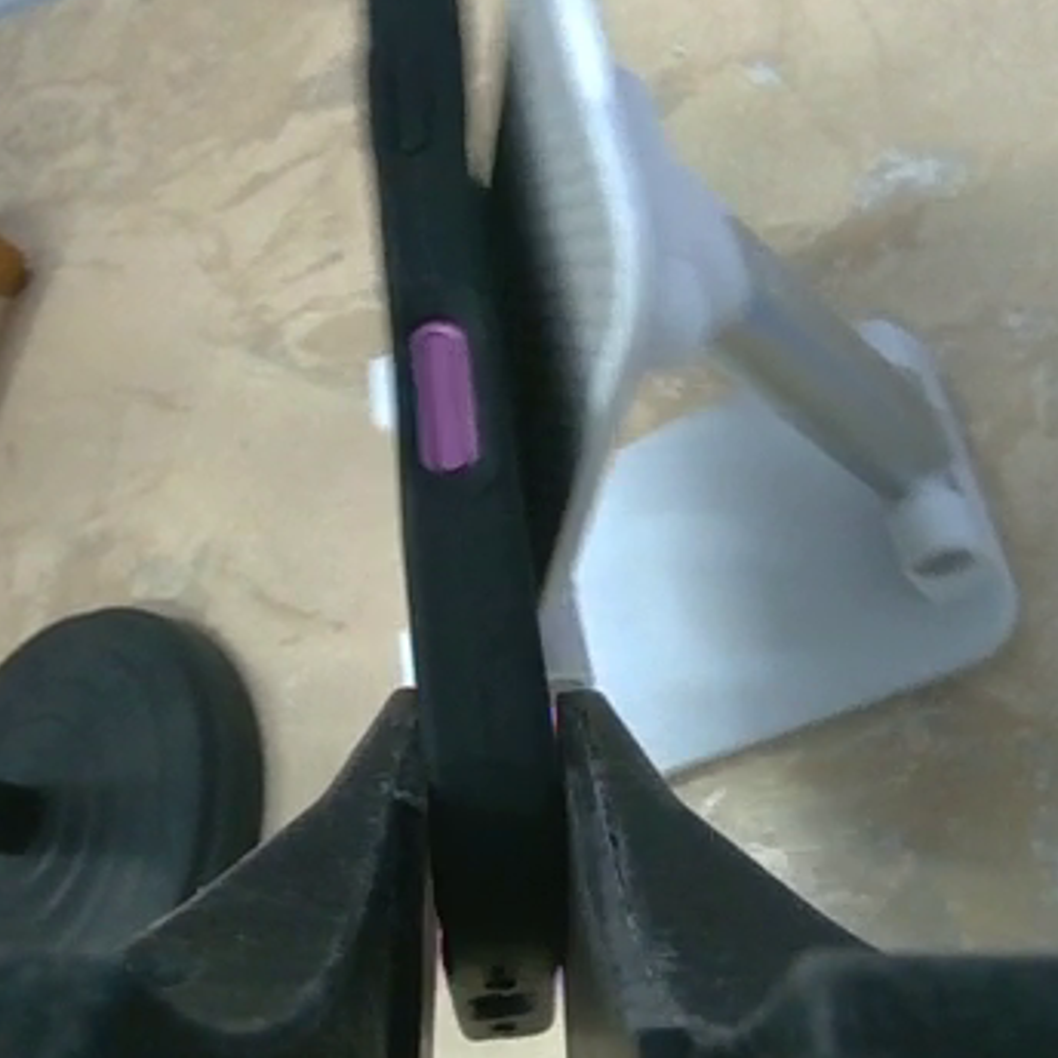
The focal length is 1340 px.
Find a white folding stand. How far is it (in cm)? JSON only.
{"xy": [776, 582], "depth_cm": 23.5}
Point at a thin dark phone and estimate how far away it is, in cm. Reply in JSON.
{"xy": [469, 552], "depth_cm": 12.5}
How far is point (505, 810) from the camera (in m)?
0.12
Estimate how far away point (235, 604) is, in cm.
32.6
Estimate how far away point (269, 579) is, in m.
0.32
